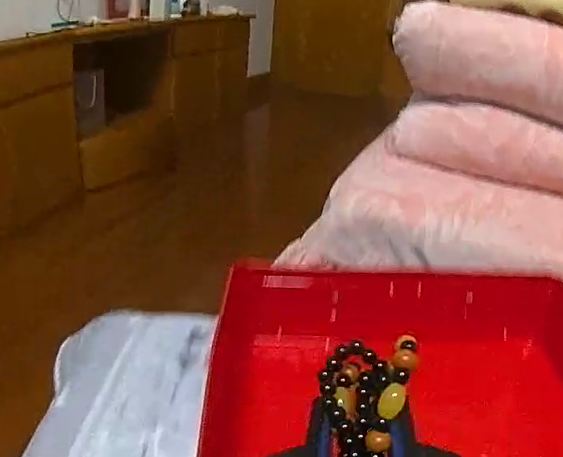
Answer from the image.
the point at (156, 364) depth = 338 mm.
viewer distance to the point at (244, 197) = 1861 mm.
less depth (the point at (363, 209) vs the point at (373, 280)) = The point at (373, 280).
